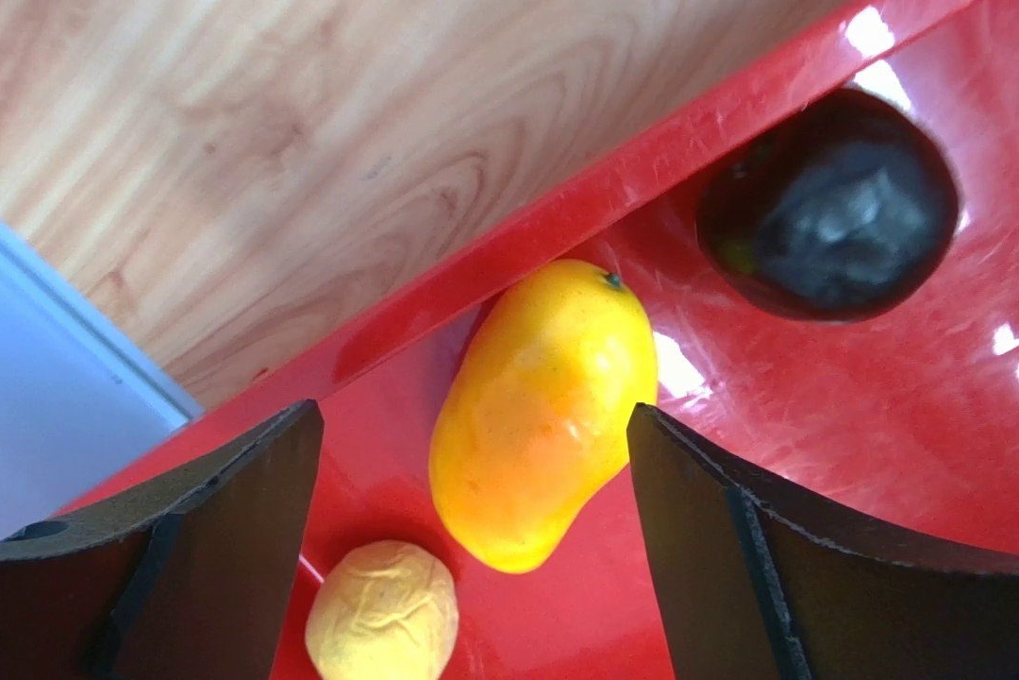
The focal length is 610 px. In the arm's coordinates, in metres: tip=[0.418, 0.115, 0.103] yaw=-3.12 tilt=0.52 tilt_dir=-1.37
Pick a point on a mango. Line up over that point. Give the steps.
Mango: pixel (544, 412)
Spot straight below the gripper: (493, 354)
Error right in the image ≈ 0.018 m
Error up in the image ≈ -0.014 m
Image right, in the arm's axes = (cos(yaw), sin(yaw)) = (cos(-3.12), sin(-3.12)) = (-1.000, -0.022)
Image up, in the arm's axes = (-sin(yaw), cos(yaw)) = (0.022, -1.000)
Move = error right × image right + error up × image up = 0.018 × (-1.000, -0.022) + (-0.014) × (0.022, -1.000) = (-0.018, 0.014) m
Target = tip + move = (0.418, 0.115) + (-0.018, 0.014) = (0.400, 0.129) m
Distance to move = √((-0.018)² + 0.014²) = 0.023 m
Lined up before moving (within 0.02 m)? 0.023 ≥ 0.02, so no
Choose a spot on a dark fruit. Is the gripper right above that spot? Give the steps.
Dark fruit: pixel (831, 206)
Spot straight below the gripper: (493, 354)
Error right in the image ≈ 0.087 m
Error up in the image ≈ 0.049 m
Image right, in the arm's axes = (cos(yaw), sin(yaw)) = (cos(-3.12), sin(-3.12)) = (-1.000, -0.022)
Image up, in the arm's axes = (-sin(yaw), cos(yaw)) = (0.022, -1.000)
Move = error right × image right + error up × image up = 0.087 × (-1.000, -0.022) + 0.049 × (0.022, -1.000) = (-0.086, -0.051) m
Target = tip + move = (0.418, 0.115) + (-0.086, -0.051) = (0.332, 0.064) m
Distance to move = √((-0.086)² + (-0.051)²) = 0.100 m
Lined up (within 0.02 m)? 0.100 ≥ 0.02, so no
